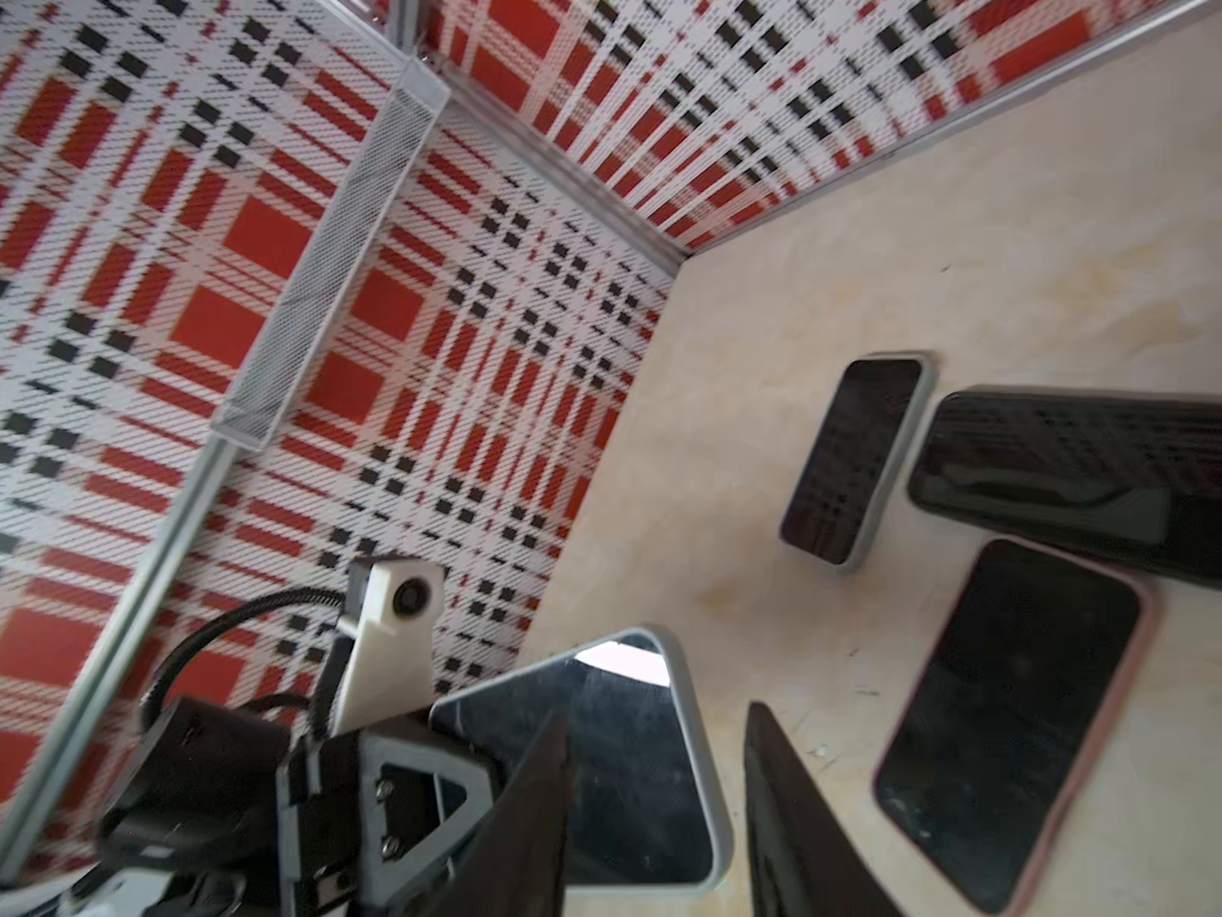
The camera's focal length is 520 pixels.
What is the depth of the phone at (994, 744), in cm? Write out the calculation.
Actual size ≈ 14.9 cm
Edges: (936, 867), (1082, 559)
Size in pixels = √((1082 - 936)² + (867 - 559)²) = 341 px
Depth = focal length · actual size / size in pixels = 520 · 14.9 / 341 = 22.7 cm
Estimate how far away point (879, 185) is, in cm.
48.7
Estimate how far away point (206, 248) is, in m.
0.589
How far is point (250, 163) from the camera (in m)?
0.604
